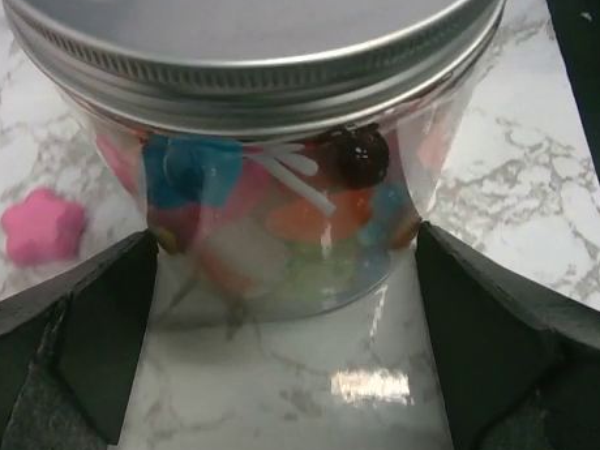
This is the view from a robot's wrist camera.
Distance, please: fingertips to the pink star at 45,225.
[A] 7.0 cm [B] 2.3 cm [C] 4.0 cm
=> [A]
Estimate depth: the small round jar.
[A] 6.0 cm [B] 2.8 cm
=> [A]
